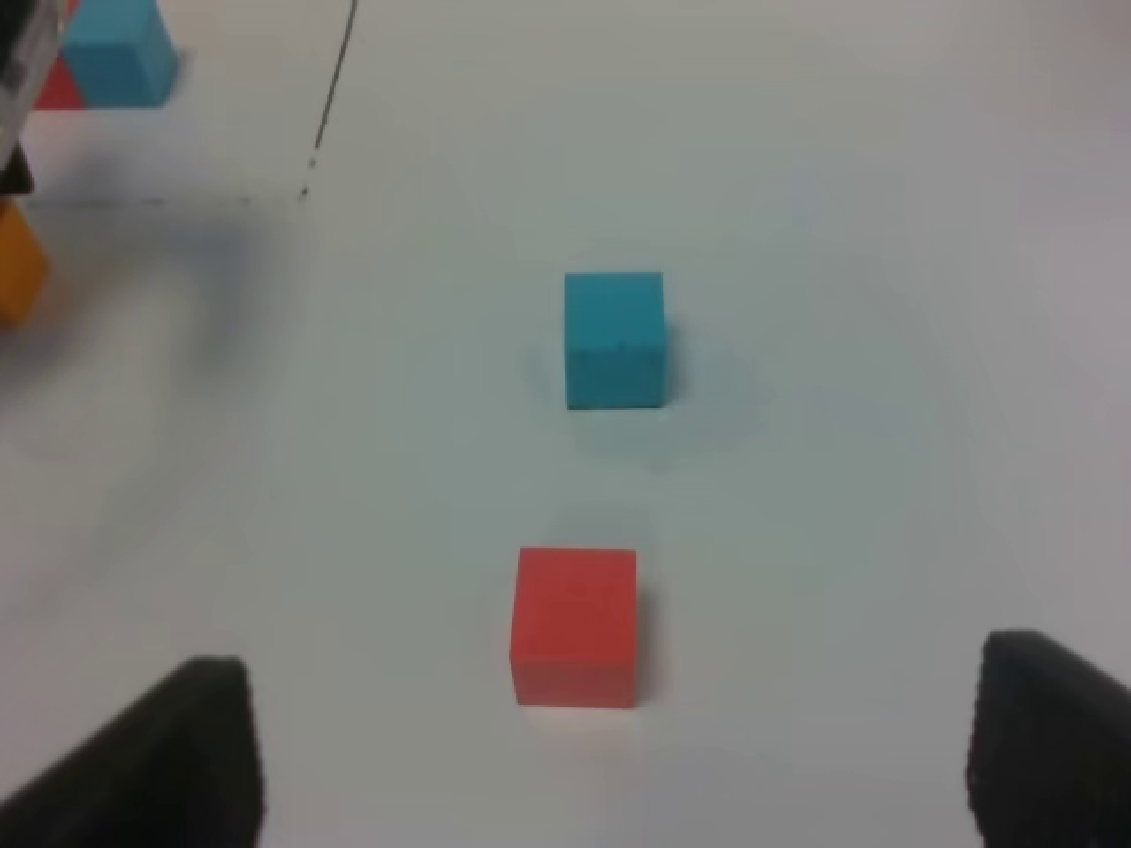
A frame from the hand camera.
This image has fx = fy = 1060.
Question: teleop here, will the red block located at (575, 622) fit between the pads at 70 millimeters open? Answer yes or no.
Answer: yes

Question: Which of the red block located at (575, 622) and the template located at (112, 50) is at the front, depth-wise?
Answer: It's the red block.

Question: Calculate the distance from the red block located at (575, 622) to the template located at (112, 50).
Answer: I get 0.377 meters.

